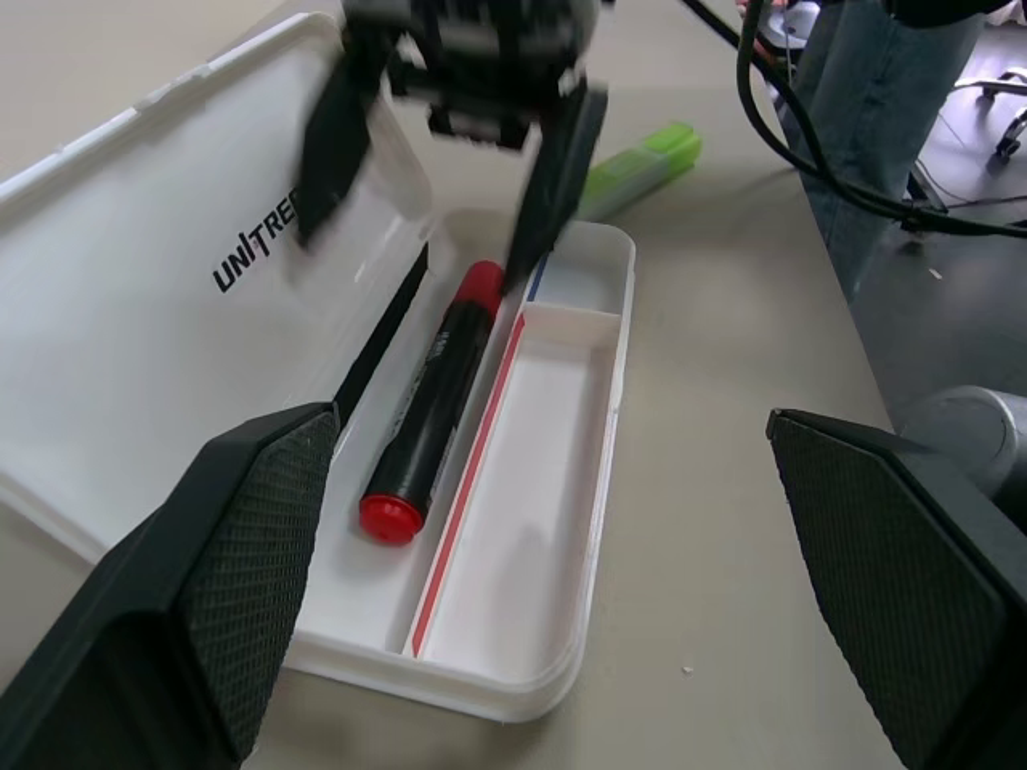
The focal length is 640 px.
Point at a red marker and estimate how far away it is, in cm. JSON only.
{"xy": [397, 498], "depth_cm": 17.1}
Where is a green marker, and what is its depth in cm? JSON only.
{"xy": [626, 177], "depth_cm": 31.0}
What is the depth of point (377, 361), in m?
0.23
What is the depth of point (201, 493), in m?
0.07
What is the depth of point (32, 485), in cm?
12.0
